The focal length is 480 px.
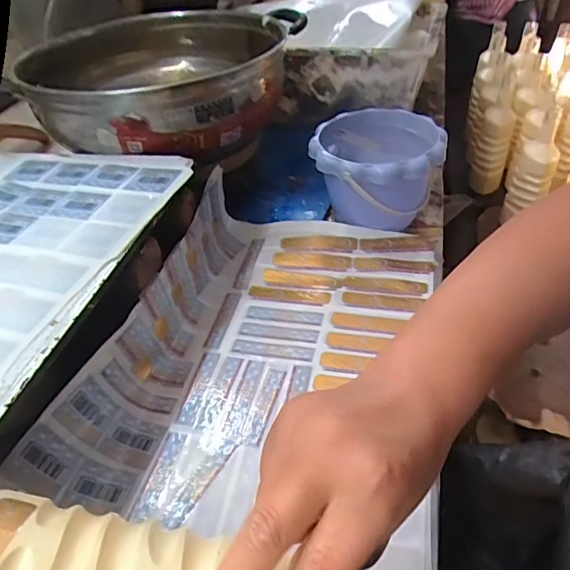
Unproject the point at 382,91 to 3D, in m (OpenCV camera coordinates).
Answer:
(0.153, -0.303, 0.765)

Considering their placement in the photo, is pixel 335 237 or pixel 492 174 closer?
pixel 335 237

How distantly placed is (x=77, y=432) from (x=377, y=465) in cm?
29.3

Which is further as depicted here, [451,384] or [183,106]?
[183,106]

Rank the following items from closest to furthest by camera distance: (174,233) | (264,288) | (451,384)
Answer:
(451,384)
(174,233)
(264,288)

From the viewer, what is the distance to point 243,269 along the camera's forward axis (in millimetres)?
580

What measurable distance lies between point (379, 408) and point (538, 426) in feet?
1.904

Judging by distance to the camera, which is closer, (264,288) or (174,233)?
(174,233)

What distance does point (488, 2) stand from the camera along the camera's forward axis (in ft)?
6.629

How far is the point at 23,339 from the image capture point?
1.143 feet

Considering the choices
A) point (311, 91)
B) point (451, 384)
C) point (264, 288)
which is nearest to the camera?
point (451, 384)

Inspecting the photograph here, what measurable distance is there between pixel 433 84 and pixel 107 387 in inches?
34.60

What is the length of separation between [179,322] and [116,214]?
0.404ft

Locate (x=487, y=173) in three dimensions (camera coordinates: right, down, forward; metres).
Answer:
(0.486, -0.267, 1.148)

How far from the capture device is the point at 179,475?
39.2 cm

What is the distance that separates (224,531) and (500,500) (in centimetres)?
22.0

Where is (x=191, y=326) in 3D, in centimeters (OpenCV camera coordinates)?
(-9.9, 4.5, 51.5)

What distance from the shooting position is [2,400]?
313 millimetres

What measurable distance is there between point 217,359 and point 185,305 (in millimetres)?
71

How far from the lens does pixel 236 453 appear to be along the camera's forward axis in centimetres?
40.1

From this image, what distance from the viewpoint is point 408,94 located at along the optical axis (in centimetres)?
75.1

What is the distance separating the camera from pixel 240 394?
17.57 inches

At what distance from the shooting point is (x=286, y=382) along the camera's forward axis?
45.2 centimetres
